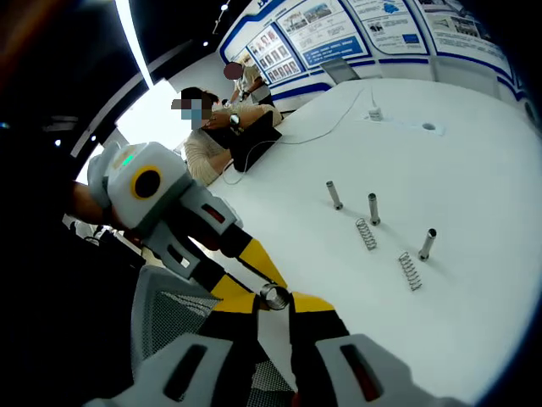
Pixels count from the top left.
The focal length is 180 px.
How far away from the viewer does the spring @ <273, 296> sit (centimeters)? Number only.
11.8
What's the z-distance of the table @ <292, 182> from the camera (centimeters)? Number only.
41.9
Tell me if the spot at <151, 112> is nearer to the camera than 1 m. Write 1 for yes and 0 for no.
0
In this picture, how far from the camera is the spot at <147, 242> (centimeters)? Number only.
12.8
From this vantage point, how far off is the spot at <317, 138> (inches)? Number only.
20.2
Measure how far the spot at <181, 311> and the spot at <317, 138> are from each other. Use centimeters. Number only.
56.0
